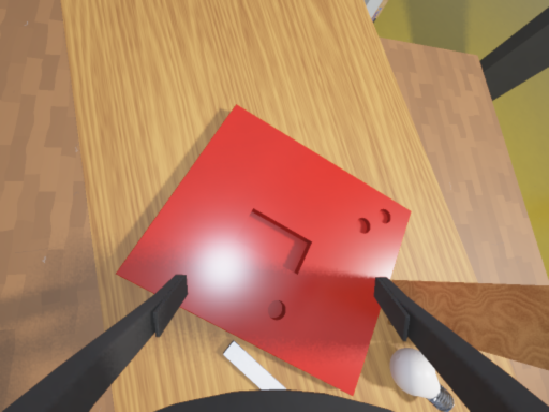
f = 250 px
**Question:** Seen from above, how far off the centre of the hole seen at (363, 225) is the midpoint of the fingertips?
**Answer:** 84mm.

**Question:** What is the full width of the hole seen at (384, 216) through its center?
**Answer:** 12mm.

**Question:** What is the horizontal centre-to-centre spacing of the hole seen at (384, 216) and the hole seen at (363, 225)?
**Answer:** 21mm.

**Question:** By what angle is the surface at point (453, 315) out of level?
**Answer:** 90°.

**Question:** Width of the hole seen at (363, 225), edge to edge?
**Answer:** 12mm.

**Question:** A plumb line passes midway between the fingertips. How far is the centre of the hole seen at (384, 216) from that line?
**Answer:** 105mm.

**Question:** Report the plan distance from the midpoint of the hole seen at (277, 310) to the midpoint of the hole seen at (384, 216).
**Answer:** 109mm.

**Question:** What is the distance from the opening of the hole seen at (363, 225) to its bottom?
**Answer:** 5mm.

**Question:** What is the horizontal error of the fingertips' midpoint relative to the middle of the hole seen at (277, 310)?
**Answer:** 18mm.

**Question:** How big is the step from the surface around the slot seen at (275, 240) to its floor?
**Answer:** 10mm.

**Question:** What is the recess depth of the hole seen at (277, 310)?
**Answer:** 9mm.

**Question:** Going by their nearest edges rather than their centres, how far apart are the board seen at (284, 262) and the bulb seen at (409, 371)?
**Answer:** 20mm.

